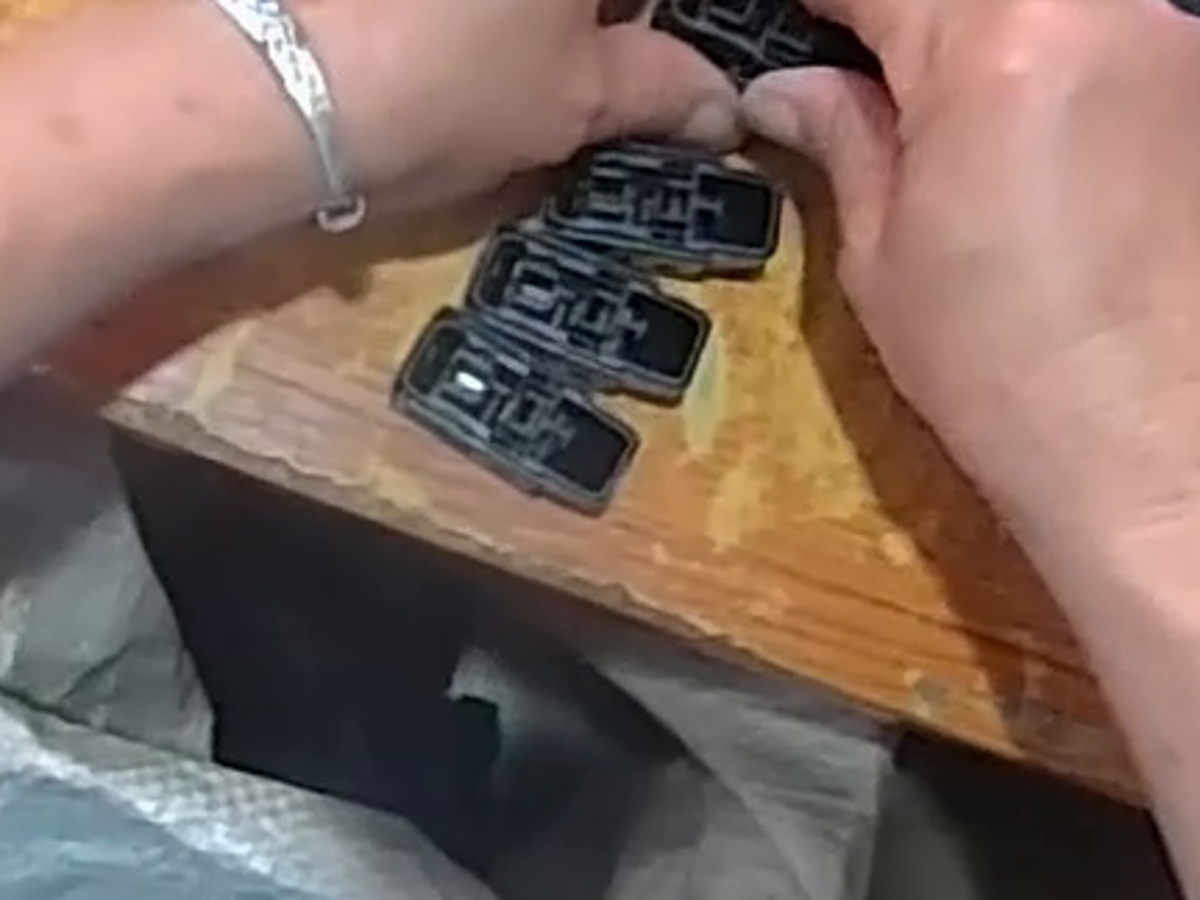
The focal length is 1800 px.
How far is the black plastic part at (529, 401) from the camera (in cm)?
37.1
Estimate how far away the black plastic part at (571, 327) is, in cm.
37.7
